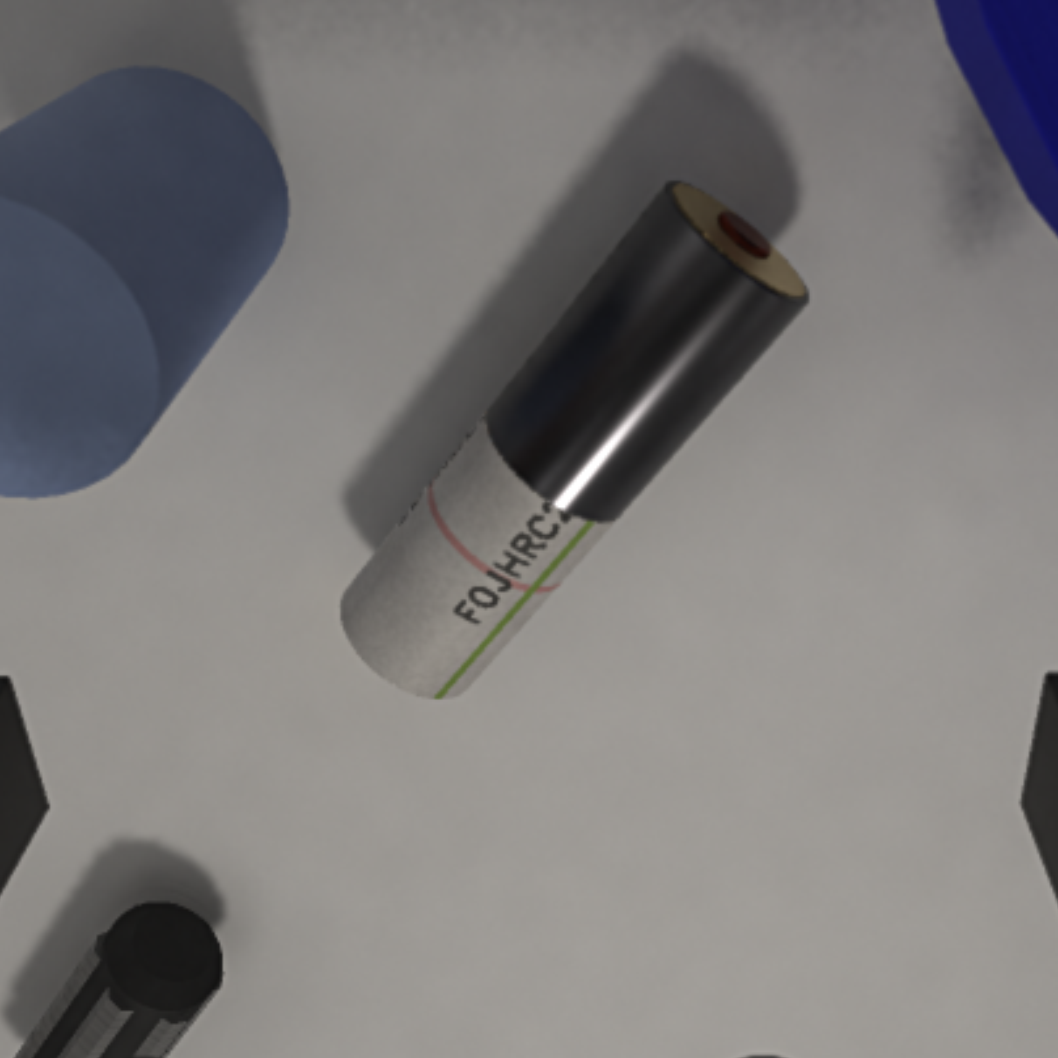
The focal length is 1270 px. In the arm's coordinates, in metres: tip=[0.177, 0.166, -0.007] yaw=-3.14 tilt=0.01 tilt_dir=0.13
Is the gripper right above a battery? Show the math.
Battery: pixel (572, 441)
Spot straight below the gripper: (552, 555)
Gap right in the image ≈ 0.003 m
Gap up in the image ≈ 0.016 m
Image right, in the arm's axes = (cos(yaw), sin(yaw)) = (cos(-3.14), sin(-3.14)) = (-1.000, -0.002)
Image up, in the arm's axes = (-sin(yaw), cos(yaw)) = (0.002, -1.000)
Move = gap right · image right + gap up · image up = 0.003 · (-1.000, -0.002) + 0.016 · (0.002, -1.000) = (-0.003, -0.016) m
New position = tip + move = (0.177, 0.166) + (-0.003, -0.016) = (0.174, 0.150) m
Distance to move = √((-0.003)² + (-0.016)²) = 0.016 m
Lined up (within 0.02 m)? 0.016 < 0.02, so yes
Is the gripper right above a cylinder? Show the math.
Cylinder: pixel (53, 284)
Spot straight below the gripper: (552, 555)
Gap right in the image ≈ -0.039 m
Gap up in the image ≈ 0.045 m
Image right, in the arm's axes = (cos(yaw), sin(yaw)) = (cos(-3.14), sin(-3.14)) = (-1.000, -0.002)
Image up, in the arm's axes = (-sin(yaw), cos(yaw)) = (0.002, -1.000)
Move = gap right · image right + gap up · image up = -0.039 · (-1.000, -0.002) + 0.045 · (0.002, -1.000) = (0.039, -0.045) m
New position = tip + move = (0.177, 0.166) + (0.039, -0.045) = (0.216, 0.121) m
Distance to move = √(0.039² + (-0.045)²) = 0.060 m
Lined up (within 0.02 m)? 0.060 ≥ 0.02, so no
